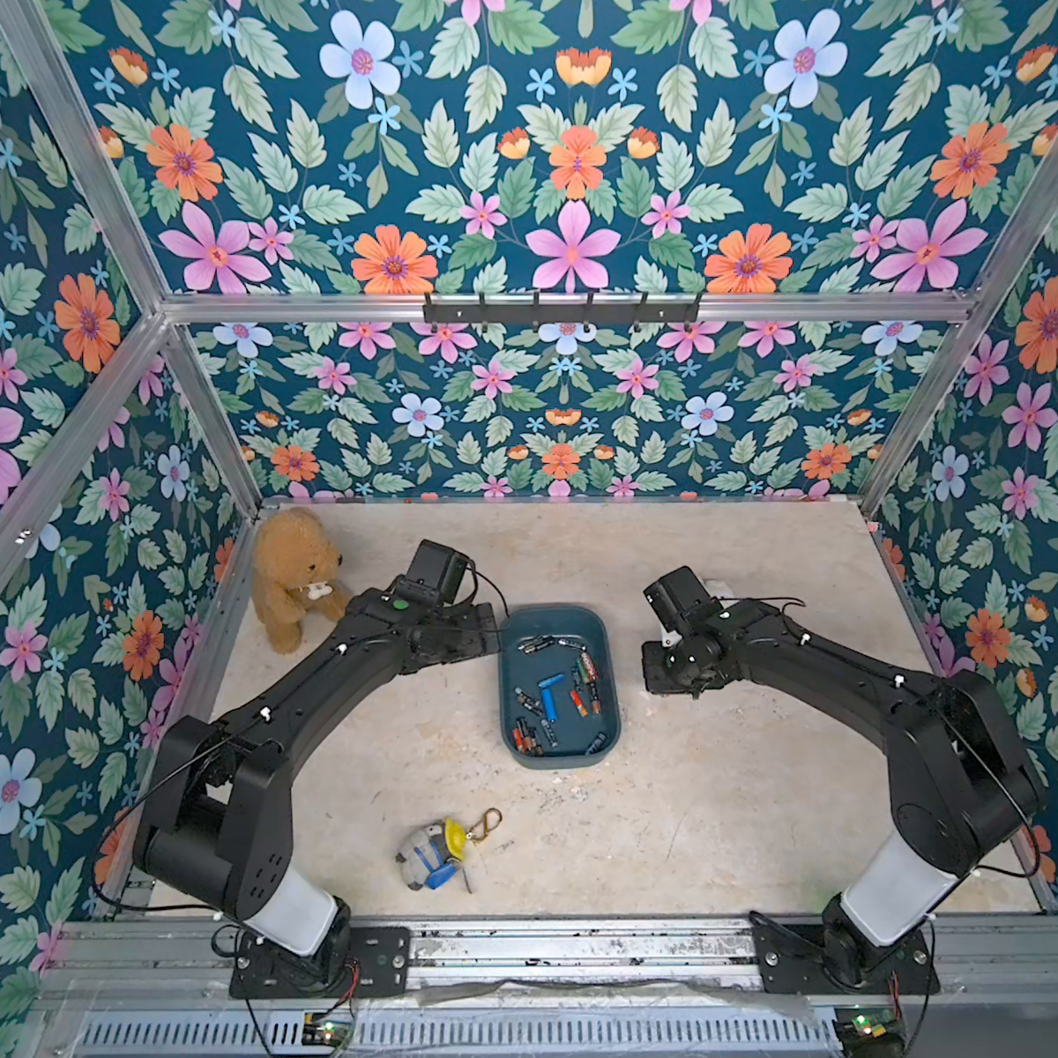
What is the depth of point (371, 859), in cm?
83.2
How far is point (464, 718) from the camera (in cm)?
95.1
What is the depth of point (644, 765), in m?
0.907
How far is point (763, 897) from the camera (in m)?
0.802
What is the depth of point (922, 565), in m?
1.114
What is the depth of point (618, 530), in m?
1.197
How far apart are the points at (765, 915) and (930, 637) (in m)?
0.589
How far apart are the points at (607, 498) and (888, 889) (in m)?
0.811
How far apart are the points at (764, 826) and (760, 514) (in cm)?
59.1
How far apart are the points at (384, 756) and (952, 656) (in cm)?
90.4
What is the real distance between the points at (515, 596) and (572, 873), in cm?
44.6
